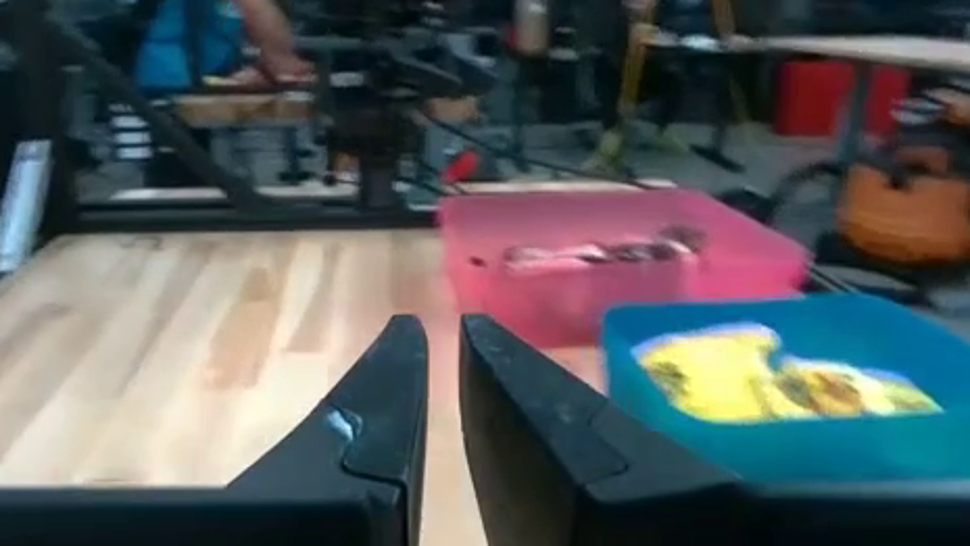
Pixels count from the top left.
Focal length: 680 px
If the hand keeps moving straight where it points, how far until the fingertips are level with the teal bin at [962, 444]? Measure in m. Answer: 0.163m
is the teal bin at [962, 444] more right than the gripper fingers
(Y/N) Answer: Y
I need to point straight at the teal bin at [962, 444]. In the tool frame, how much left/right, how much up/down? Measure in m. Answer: right: 0.255m, down: 0.145m
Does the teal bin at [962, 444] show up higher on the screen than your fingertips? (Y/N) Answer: N
